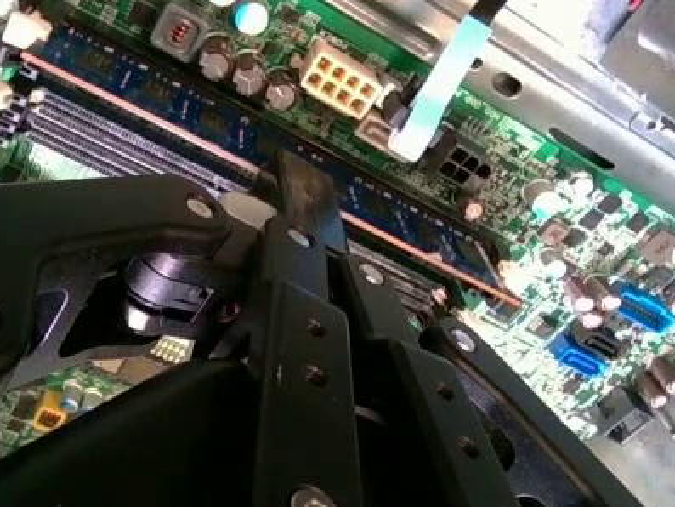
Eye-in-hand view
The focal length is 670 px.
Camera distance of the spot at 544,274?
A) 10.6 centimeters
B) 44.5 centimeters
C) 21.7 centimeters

C)

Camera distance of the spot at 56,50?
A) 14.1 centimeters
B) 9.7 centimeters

A)

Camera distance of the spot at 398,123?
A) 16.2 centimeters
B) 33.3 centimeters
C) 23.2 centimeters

A)

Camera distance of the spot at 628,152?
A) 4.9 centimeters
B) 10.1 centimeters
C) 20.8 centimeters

C)

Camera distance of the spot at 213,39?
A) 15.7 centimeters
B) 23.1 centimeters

A)

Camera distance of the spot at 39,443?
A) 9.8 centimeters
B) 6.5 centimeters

B)

